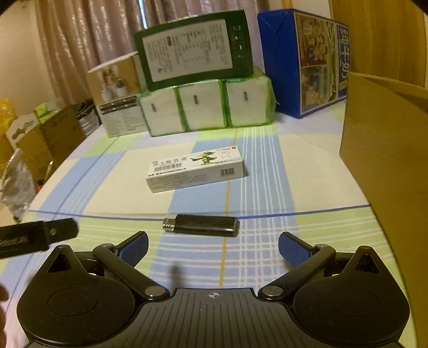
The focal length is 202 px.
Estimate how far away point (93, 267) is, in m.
0.074
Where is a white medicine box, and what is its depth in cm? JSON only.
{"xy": [196, 170], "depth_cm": 24.7}
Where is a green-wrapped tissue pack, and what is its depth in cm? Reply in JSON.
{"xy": [205, 107], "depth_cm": 35.0}
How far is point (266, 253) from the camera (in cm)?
17.3
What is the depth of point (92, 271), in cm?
7.4
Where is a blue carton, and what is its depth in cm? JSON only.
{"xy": [301, 59], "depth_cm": 29.1}
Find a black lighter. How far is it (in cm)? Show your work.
Pixel: (200, 225)
Endpoints: (162, 223), (239, 227)
Span in the image = √((239 − 162)² + (227 − 223)²) = 77 px
Real span ≈ 8.3 cm
Distance = focal length × real span ÷ span in the image = 202 × 8.3 ÷ 77 = 21.8 cm
